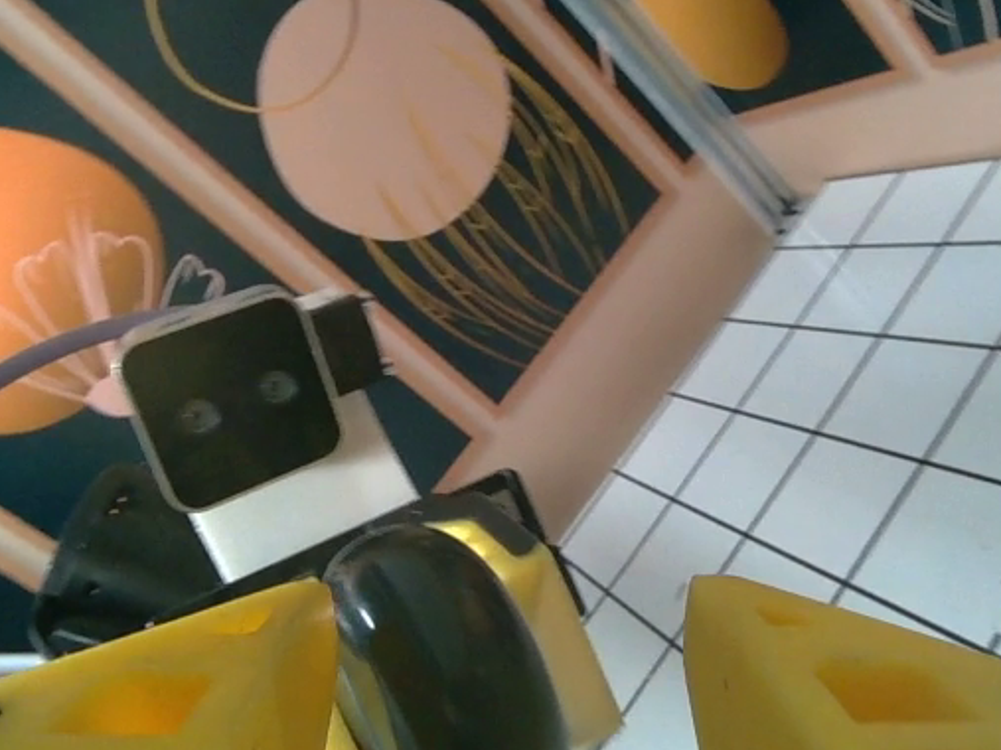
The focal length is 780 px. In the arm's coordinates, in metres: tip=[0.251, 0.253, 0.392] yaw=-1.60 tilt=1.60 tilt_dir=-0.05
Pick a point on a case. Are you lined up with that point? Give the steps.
Case: at (437, 681)
Where the gripper would land if it went straight down: (510, 619)
Error right in the picture: about -0.008 m
Error up in the picture: about -0.006 m
Picture right, in the arm's axes = (cos(yaw), sin(yaw)) = (cos(-1.60), sin(-1.60)) = (-0.029, -1.000)
Picture up, in the arm's axes = (-sin(yaw), cos(yaw)) = (1.000, -0.029)
Move = error right * picture right + error up * picture up = -0.008 * (-0.029, -1.000) + (-0.006) * (1.000, -0.029) = (-0.006, 0.008) m
Goal = tip + move = (0.251, 0.253) + (-0.006, 0.008) = (0.245, 0.261) m
Distance to move = sqrt((-0.006)^2 + 0.008^2) = 0.010 m
Lined up (within 0.02 m)? 0.010 < 0.02, so yes
